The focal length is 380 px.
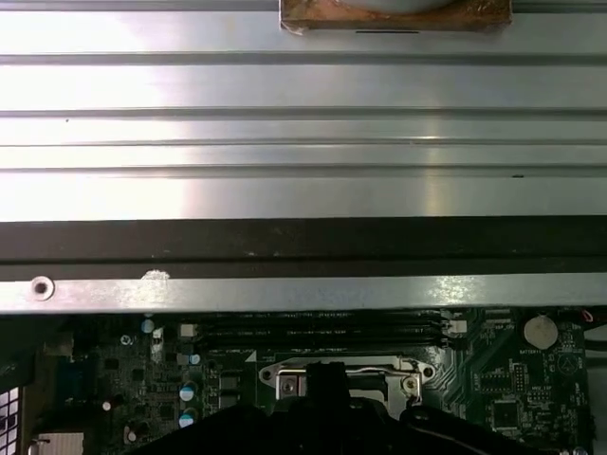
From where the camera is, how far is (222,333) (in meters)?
0.22

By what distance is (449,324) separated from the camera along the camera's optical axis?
208mm

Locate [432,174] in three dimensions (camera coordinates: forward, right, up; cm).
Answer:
(25.7, 8.9, 3.9)

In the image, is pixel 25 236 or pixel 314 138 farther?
pixel 314 138

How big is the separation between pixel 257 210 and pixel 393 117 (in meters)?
0.11

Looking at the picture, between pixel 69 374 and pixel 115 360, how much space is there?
0.02 metres

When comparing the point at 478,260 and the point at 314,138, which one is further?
the point at 314,138

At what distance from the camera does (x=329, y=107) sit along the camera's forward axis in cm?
25.5

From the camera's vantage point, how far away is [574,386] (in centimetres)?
22.1

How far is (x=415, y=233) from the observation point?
76 millimetres

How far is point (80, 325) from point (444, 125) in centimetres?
25.6

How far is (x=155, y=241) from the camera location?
0.07 m

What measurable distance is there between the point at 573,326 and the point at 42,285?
0.873 feet

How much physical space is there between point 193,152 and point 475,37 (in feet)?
0.69

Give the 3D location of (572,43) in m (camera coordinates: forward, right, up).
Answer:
(0.261, 0.190, 0.132)

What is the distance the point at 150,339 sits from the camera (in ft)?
0.72

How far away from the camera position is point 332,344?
0.22 meters

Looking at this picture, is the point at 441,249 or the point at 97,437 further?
the point at 97,437

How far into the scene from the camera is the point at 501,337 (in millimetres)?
222

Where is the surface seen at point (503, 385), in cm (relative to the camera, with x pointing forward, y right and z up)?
(22.0, 11.9, -9.1)

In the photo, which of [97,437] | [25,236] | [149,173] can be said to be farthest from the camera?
[149,173]

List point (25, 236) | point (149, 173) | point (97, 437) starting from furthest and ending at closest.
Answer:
point (149, 173) → point (97, 437) → point (25, 236)

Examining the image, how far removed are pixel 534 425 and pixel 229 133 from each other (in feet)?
0.85
